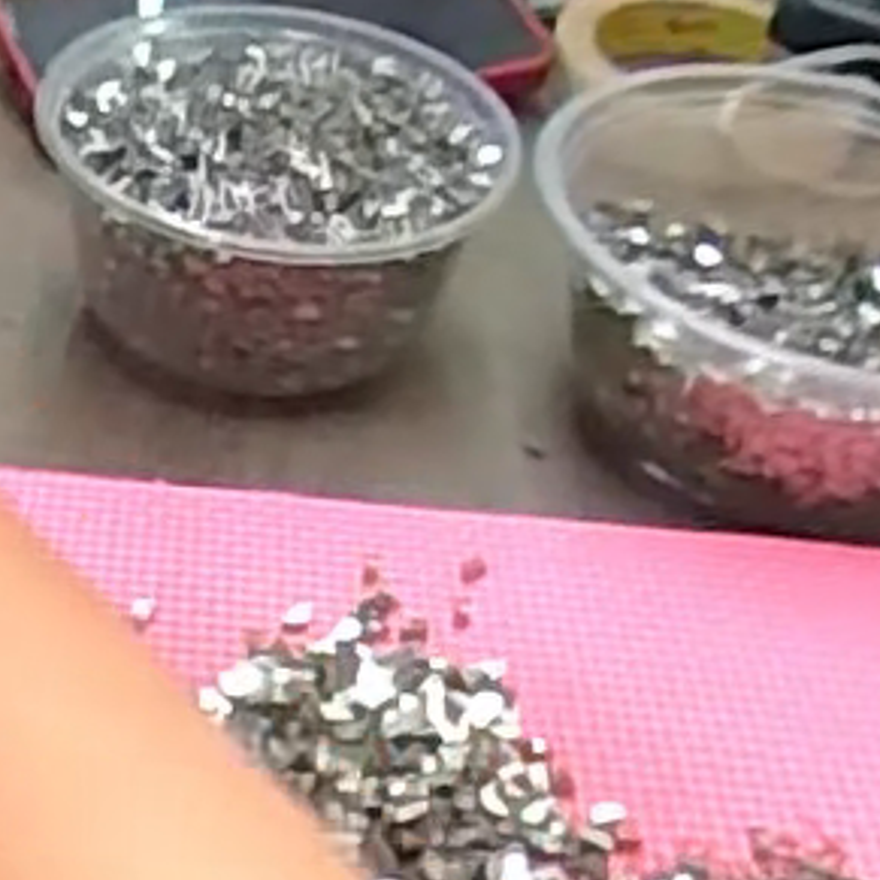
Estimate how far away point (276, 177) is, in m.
0.411
